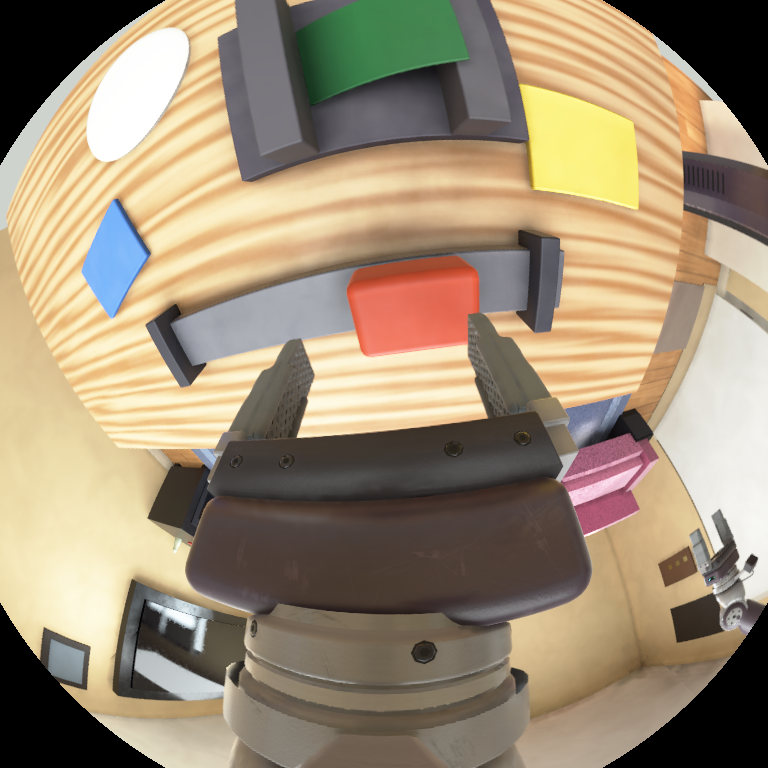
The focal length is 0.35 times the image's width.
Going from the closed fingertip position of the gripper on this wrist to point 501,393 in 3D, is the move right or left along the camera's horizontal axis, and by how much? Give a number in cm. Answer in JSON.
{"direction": "right", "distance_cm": 4.1}

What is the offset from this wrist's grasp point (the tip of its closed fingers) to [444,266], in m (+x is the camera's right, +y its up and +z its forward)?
(0.039, 0.055, 0.009)

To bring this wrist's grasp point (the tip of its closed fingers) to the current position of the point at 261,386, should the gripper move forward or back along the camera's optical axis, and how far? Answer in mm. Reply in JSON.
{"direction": "back", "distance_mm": 38}

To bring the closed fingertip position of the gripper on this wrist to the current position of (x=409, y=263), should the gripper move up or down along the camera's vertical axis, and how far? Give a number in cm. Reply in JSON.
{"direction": "up", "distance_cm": 6.5}

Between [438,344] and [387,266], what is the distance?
0.224ft

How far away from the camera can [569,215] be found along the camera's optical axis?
7.06 inches

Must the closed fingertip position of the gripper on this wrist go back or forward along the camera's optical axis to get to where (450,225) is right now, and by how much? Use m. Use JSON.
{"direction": "forward", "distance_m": 0.048}

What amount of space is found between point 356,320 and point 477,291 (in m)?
0.084

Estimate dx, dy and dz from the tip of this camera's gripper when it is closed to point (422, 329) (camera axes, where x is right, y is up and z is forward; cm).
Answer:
(2.5, 1.5, 2.7)

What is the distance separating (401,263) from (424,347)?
65mm

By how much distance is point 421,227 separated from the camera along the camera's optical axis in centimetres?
20.2

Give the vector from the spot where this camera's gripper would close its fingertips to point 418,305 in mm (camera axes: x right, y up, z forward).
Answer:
(22, 29, 16)

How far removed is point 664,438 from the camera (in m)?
1.541

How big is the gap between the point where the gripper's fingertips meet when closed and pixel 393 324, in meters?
0.031

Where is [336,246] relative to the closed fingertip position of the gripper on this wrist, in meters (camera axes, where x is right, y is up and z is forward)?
(-0.043, 0.100, 0.061)

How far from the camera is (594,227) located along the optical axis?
18.1 centimetres

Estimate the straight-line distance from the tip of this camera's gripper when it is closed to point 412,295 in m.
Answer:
0.040

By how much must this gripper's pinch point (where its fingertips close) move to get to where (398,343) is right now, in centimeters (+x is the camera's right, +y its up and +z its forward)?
(0.9, 0.6, 3.4)

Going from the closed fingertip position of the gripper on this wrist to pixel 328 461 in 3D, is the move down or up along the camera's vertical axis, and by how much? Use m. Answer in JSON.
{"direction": "down", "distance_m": 0.042}

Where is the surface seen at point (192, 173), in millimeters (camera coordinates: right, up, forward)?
(-183, 202, 150)
